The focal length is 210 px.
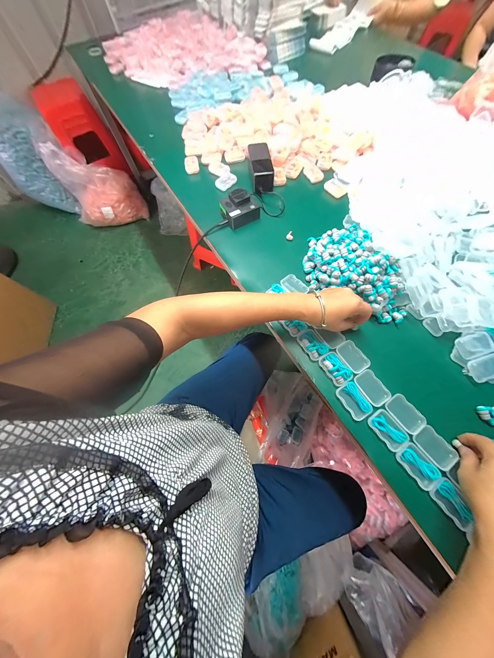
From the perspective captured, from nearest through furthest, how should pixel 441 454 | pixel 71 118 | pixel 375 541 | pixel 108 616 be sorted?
pixel 108 616, pixel 441 454, pixel 375 541, pixel 71 118

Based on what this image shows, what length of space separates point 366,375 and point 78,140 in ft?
7.309

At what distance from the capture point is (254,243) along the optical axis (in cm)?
50.7

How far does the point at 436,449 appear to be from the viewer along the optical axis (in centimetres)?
32.0

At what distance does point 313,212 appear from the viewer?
523 millimetres

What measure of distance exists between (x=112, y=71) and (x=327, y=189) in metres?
1.098

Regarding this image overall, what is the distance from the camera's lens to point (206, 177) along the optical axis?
23.61 inches

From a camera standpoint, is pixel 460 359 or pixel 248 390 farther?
pixel 248 390

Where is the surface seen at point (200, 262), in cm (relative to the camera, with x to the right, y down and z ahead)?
(-28.8, -40.8, 128.3)

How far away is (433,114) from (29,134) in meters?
2.152

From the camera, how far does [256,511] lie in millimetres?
372

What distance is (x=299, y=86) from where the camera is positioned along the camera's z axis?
2.272ft

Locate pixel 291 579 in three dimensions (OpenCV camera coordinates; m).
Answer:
(0.156, 0.874, 0.728)

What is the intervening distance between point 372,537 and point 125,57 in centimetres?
210.6

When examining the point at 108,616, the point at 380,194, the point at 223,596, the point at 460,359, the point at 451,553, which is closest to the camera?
the point at 108,616

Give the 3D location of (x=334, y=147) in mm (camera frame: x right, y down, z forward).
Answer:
(240, -498, 571)

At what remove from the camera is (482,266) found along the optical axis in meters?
0.407

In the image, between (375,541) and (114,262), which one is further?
(114,262)

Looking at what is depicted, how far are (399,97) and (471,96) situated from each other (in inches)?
7.07

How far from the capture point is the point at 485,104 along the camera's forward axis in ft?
1.720

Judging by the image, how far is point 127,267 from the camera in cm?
145.3

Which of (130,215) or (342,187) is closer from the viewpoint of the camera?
(342,187)

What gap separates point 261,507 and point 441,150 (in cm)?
96.2
